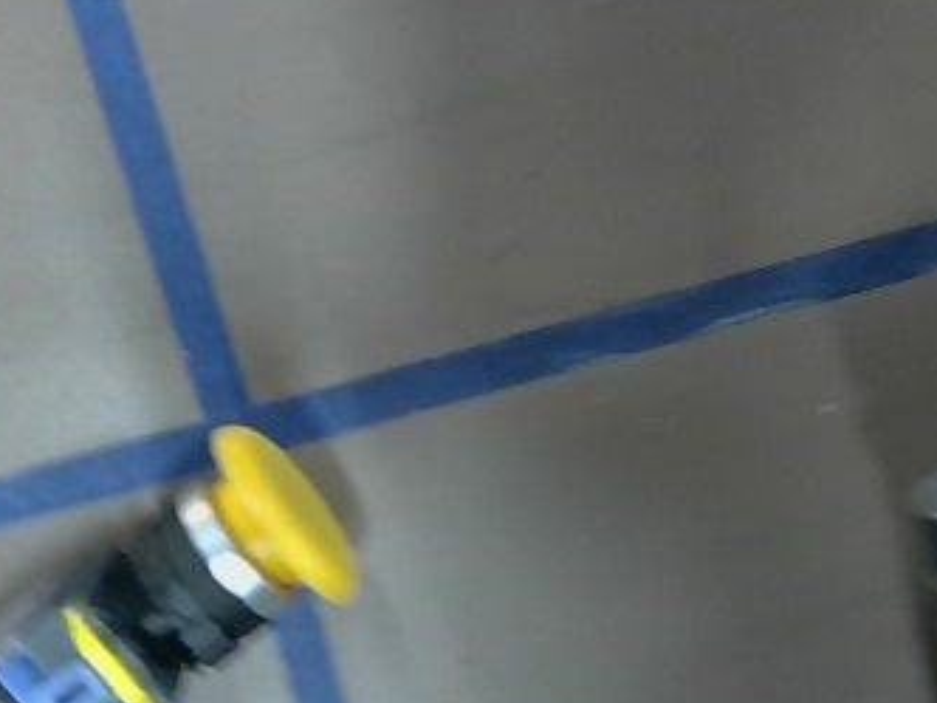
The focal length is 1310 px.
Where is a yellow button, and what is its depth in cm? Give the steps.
Position in the image: (275, 512)
Opposite edges: (211, 437), (344, 602)
Span in pixels = √((344 − 211)² + (602 − 437)²) = 212 px
Actual span ≈ 3.8 cm
Depth = focal length × actual span ÷ span in pixels = 1310 × 3.8 ÷ 212 = 23.5 cm
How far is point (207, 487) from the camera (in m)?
0.23
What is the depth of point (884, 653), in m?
0.28
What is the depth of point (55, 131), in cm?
24.7
